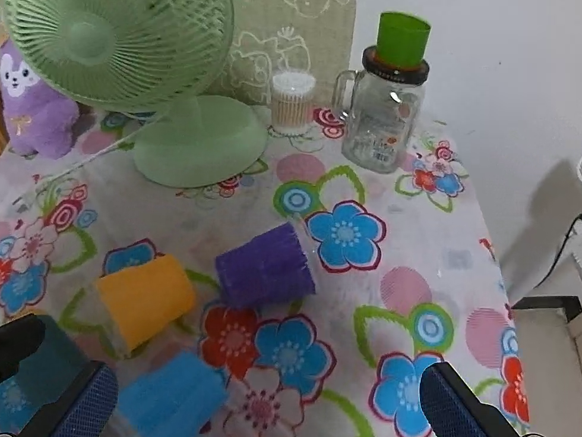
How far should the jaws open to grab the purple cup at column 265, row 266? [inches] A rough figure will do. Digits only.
3
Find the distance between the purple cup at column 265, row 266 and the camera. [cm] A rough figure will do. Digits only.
29
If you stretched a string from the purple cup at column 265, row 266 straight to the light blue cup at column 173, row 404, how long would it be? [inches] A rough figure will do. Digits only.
5
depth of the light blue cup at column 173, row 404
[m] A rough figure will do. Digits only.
0.23
